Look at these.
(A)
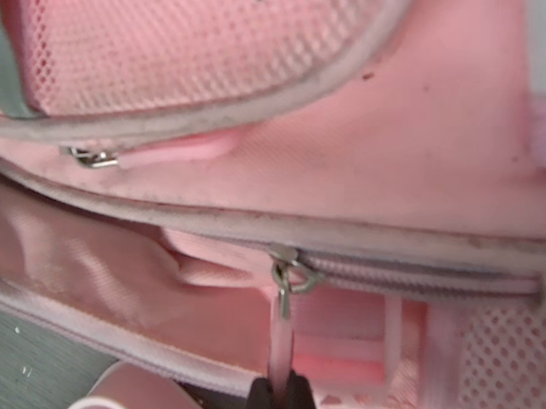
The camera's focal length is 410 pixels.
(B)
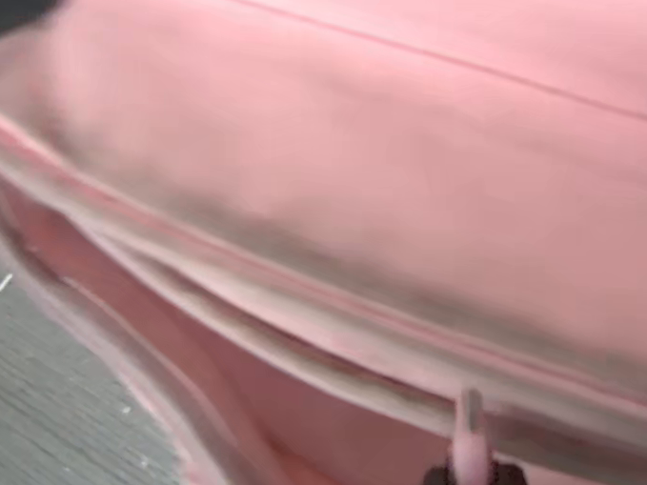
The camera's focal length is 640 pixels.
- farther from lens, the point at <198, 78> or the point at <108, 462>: point at <108, 462>
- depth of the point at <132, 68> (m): 0.09
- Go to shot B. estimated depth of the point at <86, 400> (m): 0.24
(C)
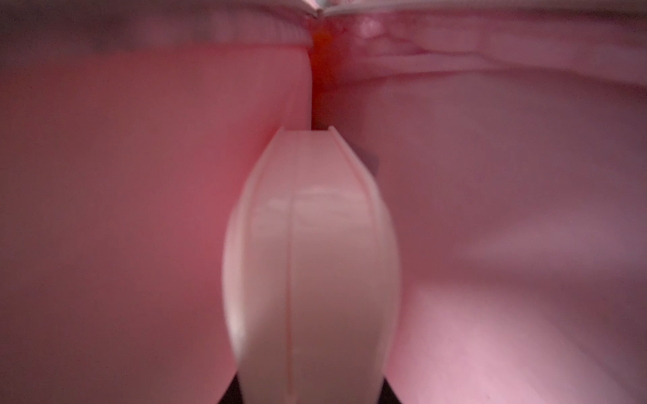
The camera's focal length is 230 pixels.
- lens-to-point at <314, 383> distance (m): 0.06
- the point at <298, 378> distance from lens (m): 0.06
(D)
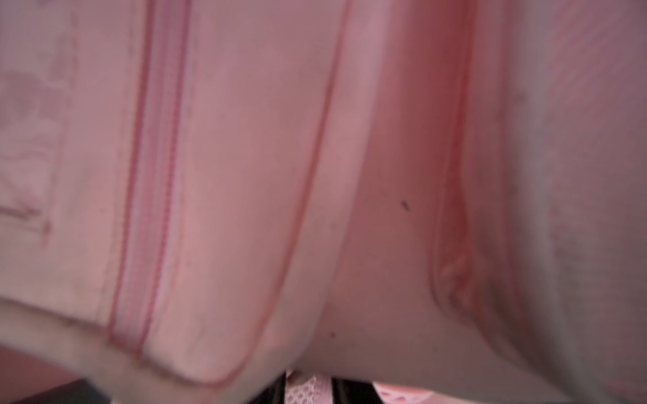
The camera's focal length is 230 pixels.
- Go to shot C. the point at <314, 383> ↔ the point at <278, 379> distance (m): 0.01
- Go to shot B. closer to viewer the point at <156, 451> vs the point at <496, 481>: point at <496, 481>
